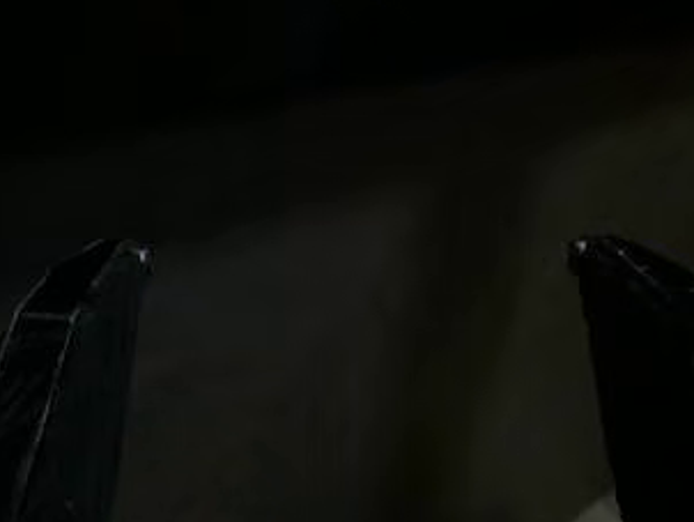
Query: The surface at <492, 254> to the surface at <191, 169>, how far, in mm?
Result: 194 mm
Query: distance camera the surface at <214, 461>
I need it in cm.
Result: 34 cm
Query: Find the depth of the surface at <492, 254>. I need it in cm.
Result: 39 cm
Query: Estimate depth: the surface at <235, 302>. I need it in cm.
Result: 28 cm
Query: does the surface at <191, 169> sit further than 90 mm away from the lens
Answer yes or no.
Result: yes
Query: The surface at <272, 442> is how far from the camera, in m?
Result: 0.36 m
